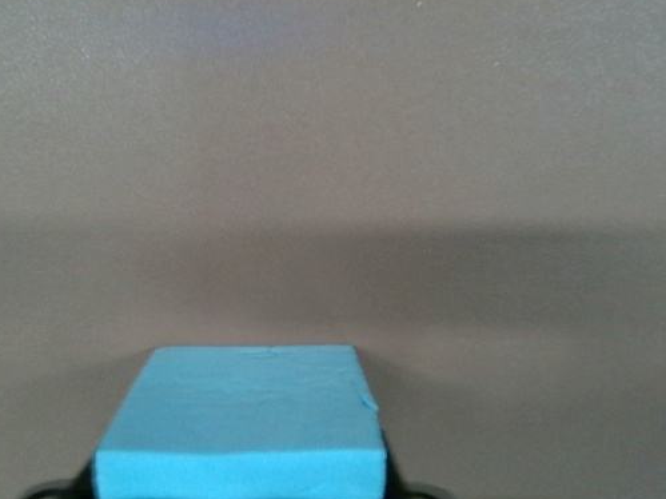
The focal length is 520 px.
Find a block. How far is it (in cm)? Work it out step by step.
Position in the image: (239, 459)
Edge pixels: (94, 462), (385, 462)
Span in pixels = 385 - 94 = 291 px
Physical span ≈ 6.1 cm
Distance from the camera = focal length · physical span / span in pixels = 520 · 6.1 / 291 = 10.9 cm
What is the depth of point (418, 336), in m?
0.161
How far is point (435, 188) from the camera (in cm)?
15.1
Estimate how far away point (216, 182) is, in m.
0.152
